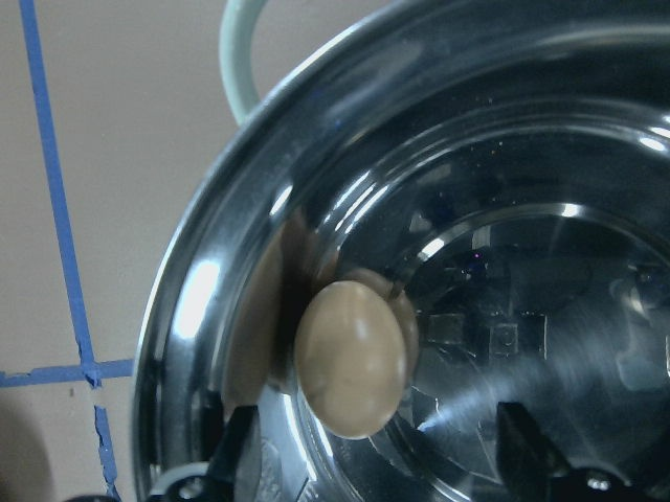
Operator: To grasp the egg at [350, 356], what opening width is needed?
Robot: Roughly 43 mm.
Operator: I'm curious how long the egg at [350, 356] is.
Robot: Roughly 60 mm.
